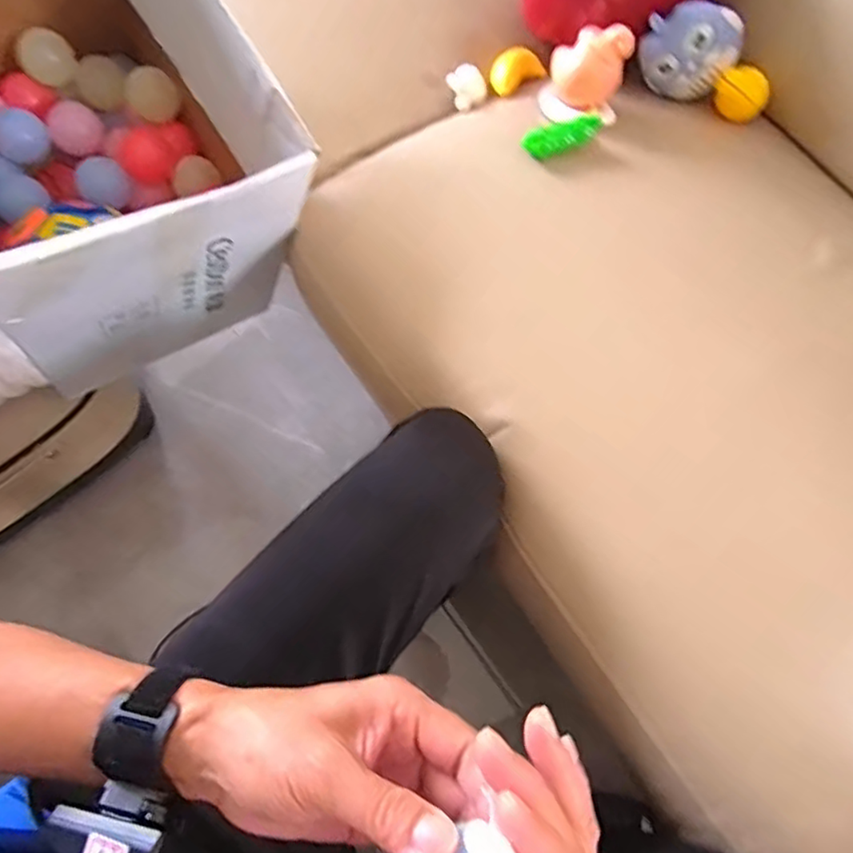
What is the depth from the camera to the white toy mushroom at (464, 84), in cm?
65.8
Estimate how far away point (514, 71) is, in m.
0.66
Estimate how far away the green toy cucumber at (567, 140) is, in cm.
59.5
